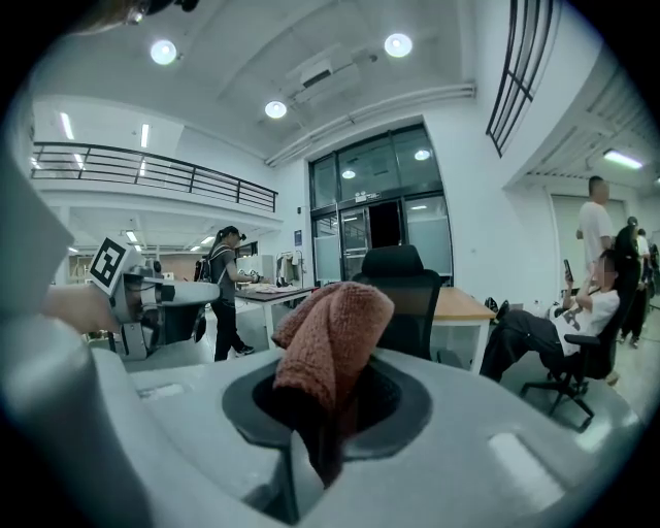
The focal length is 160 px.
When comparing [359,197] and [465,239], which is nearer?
[465,239]

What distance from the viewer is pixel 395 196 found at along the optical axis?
316.2cm

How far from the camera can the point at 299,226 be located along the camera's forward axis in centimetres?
420.7

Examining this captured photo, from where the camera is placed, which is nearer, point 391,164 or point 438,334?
point 438,334

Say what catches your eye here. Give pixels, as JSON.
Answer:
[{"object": "cloth", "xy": [333, 328]}]

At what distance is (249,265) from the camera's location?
4.771 m

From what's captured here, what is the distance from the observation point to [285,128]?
3.533 meters

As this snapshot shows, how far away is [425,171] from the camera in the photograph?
2.862 m

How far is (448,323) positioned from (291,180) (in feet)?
16.449

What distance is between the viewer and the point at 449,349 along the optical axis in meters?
1.432

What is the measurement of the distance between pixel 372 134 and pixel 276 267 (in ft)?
14.798

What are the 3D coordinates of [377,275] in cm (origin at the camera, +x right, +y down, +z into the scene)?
(28.0, 5.3, 90.1)

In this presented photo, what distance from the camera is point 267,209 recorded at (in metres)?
4.438

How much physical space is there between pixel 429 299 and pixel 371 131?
14.298 ft

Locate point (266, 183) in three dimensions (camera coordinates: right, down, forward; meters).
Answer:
(-1.996, -2.624, 4.350)

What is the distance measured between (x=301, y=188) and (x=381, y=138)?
2547 mm

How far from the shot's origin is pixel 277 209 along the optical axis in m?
4.650

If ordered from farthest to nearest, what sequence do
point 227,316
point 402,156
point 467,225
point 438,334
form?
point 402,156 → point 467,225 → point 438,334 → point 227,316
